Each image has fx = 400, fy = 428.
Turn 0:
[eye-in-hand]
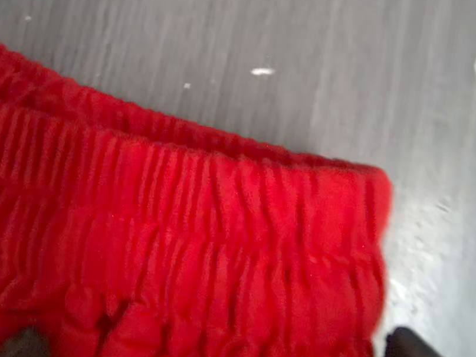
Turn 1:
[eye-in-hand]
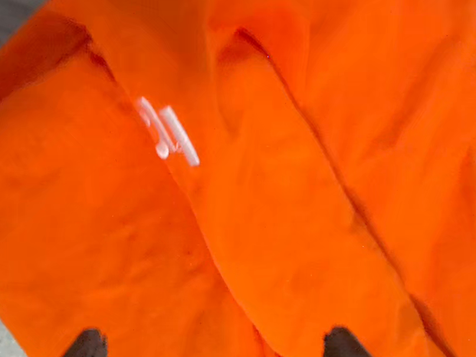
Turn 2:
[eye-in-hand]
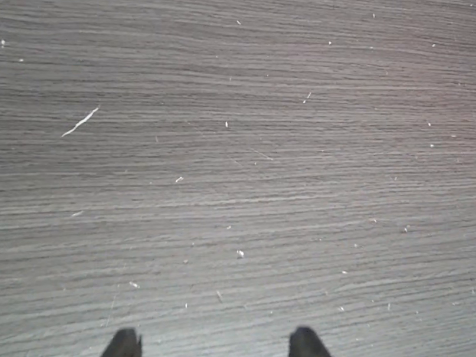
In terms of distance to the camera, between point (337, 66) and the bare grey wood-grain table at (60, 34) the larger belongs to point (337, 66).
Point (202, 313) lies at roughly two hundred twenty-nine millimetres from the camera.
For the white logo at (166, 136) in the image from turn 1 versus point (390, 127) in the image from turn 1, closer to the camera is the white logo at (166, 136) in the image from turn 1.
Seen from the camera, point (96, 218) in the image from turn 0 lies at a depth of one hundred millimetres.
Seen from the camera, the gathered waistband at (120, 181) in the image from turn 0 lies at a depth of one hundred millimetres.
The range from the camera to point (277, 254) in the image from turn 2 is two hundred forty-seven millimetres.
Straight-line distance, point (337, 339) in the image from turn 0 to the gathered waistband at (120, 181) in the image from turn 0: sixty-three millimetres.
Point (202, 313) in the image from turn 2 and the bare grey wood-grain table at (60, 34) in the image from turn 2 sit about one hundred sixty-seven millimetres from each other.
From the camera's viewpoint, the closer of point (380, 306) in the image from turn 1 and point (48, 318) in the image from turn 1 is point (48, 318) in the image from turn 1.
